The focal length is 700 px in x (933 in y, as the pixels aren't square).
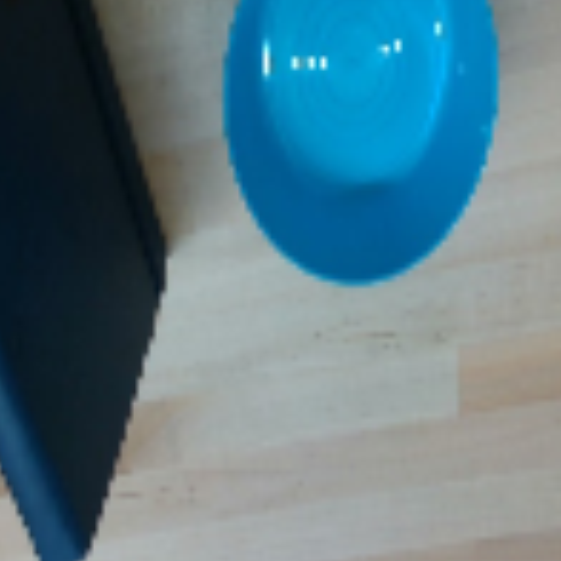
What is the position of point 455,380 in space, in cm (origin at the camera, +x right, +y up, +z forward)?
(9.6, -4.1, 38.7)

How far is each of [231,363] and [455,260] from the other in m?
0.126

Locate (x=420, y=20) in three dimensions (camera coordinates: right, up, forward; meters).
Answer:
(0.064, 0.089, 0.320)

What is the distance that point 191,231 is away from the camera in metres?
0.359

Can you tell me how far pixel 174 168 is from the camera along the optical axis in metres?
0.348

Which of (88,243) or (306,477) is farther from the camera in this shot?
(306,477)

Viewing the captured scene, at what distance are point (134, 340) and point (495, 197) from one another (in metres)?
0.182

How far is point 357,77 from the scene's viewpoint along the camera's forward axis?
0.329 meters

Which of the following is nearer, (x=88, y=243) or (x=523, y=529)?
(x=88, y=243)

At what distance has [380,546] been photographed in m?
0.428

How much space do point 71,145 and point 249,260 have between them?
0.366ft

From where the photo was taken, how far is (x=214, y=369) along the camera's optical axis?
15.24 inches

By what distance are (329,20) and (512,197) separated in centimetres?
11.3

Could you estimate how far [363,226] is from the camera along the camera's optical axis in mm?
331

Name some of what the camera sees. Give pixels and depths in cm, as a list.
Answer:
- counter [426,466]: 40.7 cm
- blue bowl [363,88]: 33.1 cm

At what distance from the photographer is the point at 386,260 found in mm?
320

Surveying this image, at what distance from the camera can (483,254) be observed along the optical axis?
360 millimetres
